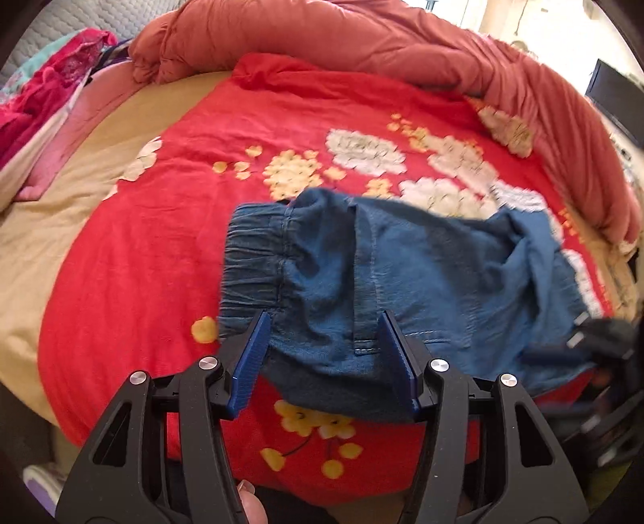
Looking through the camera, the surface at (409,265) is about 15.5 cm away.
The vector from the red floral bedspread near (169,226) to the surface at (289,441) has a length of 18.5 cm.
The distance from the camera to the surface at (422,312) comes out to 13.8 cm.
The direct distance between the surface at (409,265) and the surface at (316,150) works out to 20.1 cm.
